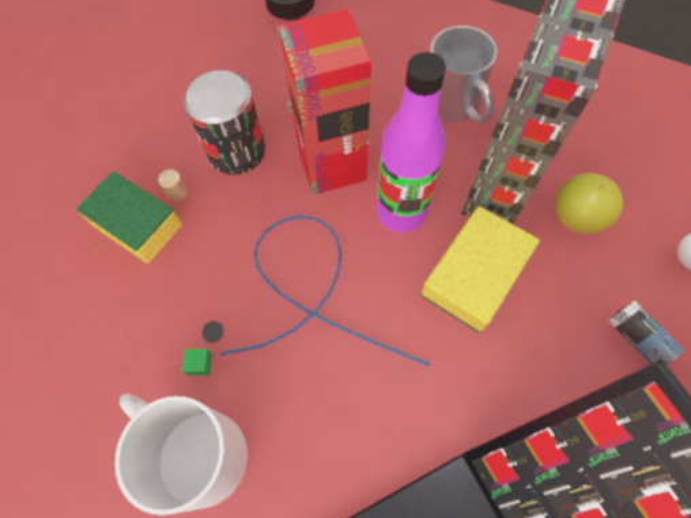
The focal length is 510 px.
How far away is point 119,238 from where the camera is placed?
21.71 inches

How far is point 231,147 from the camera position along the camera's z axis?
57.2 cm

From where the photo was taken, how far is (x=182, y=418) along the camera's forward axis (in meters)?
0.499

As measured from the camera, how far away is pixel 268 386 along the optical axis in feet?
1.725

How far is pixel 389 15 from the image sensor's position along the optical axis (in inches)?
28.87

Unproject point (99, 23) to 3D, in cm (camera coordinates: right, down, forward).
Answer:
(-37.1, -35.5, 74.0)

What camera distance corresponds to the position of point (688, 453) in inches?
12.52

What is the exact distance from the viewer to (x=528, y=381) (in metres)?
0.525

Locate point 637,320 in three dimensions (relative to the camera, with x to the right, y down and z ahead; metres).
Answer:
(0.287, 0.060, 0.515)

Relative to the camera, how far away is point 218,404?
0.519 metres

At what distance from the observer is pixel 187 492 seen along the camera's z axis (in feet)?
1.587

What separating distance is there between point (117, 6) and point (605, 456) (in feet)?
2.766

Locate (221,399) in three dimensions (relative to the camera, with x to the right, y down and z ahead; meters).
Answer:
(-0.128, 0.144, 0.521)

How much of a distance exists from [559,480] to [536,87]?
11.93 inches
